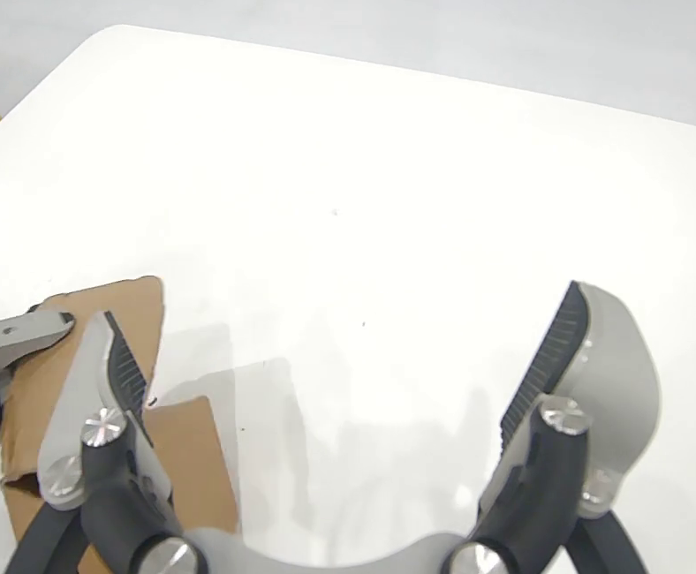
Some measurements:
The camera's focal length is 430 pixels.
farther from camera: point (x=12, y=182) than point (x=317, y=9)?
no

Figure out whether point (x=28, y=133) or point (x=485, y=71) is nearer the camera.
point (x=28, y=133)

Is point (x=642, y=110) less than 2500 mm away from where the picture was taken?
yes

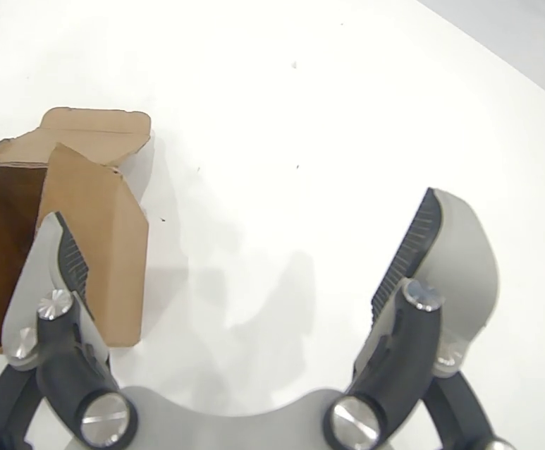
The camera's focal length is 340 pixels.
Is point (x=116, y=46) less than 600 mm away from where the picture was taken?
yes

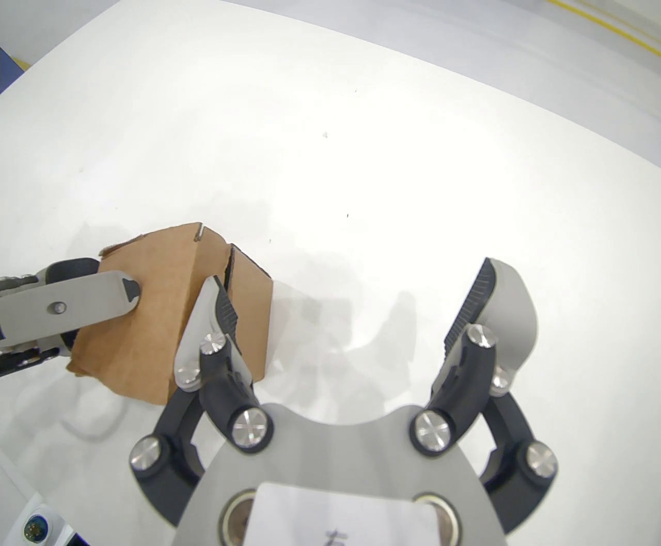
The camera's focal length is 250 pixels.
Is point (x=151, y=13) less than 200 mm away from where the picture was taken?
no

